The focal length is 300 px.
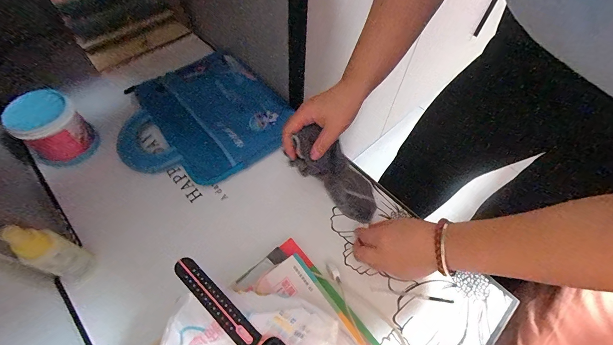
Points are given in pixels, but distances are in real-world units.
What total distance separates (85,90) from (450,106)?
66.1 cm

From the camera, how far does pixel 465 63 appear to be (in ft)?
3.548

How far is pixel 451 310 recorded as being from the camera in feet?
1.303

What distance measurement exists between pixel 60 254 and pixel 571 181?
687 mm

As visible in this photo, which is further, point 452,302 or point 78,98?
point 78,98

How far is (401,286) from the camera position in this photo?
412 mm

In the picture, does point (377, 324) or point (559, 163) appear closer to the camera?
point (377, 324)

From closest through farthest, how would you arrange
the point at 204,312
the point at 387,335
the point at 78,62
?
the point at 204,312
the point at 387,335
the point at 78,62

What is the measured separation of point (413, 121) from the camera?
3.897ft

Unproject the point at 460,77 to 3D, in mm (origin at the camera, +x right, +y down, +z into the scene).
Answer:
(271, -166, 522)

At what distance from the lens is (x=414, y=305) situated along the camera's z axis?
1.314 ft

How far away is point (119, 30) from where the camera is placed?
595 millimetres

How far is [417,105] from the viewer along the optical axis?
1.172 metres

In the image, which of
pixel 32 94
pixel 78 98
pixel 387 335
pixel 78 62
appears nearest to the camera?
pixel 387 335

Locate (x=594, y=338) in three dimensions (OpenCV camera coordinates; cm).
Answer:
(38.0, 21.8, 39.0)

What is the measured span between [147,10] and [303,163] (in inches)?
20.97

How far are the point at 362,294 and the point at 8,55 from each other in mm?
605

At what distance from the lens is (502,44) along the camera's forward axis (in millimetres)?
472

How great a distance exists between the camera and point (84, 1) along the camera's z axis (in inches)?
20.29

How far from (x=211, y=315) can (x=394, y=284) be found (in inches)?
9.95

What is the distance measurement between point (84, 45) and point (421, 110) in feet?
3.513

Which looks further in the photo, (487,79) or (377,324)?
(487,79)

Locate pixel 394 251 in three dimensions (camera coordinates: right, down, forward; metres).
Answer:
(0.113, 0.101, 0.379)
